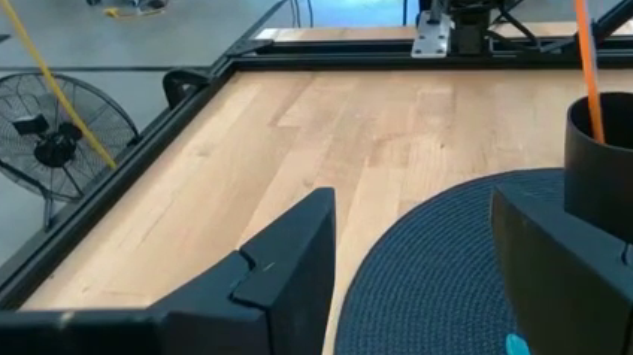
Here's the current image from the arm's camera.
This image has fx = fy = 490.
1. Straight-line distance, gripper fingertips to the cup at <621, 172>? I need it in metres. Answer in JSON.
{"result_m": 0.238}
